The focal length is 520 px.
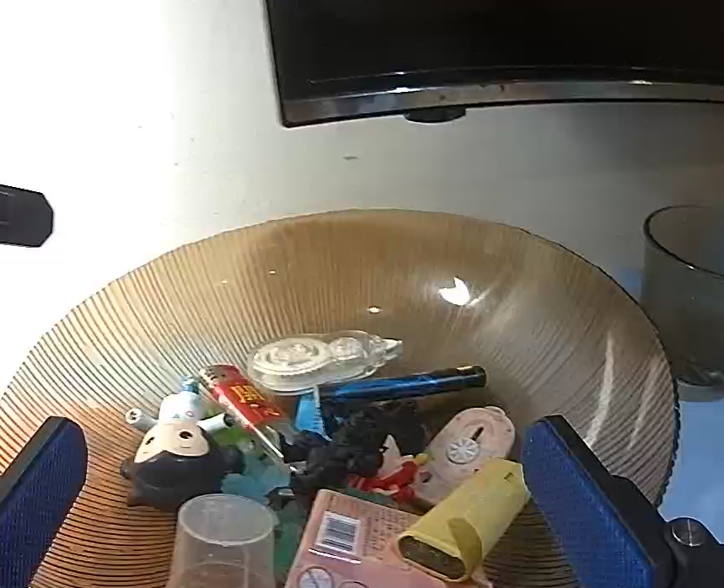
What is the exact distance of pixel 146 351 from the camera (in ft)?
0.869

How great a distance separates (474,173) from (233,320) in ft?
0.589

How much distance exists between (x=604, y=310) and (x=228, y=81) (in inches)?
9.10

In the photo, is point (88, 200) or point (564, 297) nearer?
point (564, 297)

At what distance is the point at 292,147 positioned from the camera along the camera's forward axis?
297 mm

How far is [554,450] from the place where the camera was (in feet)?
0.304

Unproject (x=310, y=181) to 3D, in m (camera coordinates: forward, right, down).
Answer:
(0.309, -0.031, -0.068)

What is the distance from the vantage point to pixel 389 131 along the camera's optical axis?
30.6 cm

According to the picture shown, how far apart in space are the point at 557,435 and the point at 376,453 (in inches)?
4.25

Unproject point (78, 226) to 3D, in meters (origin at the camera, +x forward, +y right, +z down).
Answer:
(0.287, -0.176, -0.041)

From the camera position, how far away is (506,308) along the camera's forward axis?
0.876 ft

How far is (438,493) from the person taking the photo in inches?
7.71

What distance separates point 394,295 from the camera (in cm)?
30.3

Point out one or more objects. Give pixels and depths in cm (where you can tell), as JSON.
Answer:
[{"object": "bowl", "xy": [463, 264], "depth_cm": 28.8}, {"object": "clear tape dispenser", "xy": [324, 352]}, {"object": "small clear cup", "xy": [221, 558]}, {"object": "dark-haired figurine", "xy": [181, 453], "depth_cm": 19.0}, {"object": "blue-and-black lighter", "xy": [404, 382], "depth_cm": 24.2}, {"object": "pink card box", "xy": [379, 571], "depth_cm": 13.3}]

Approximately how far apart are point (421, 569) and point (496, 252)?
0.601 feet

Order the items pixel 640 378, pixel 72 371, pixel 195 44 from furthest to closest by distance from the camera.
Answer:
pixel 195 44 > pixel 72 371 > pixel 640 378

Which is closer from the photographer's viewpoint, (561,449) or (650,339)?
(561,449)

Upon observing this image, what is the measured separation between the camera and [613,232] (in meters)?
0.376
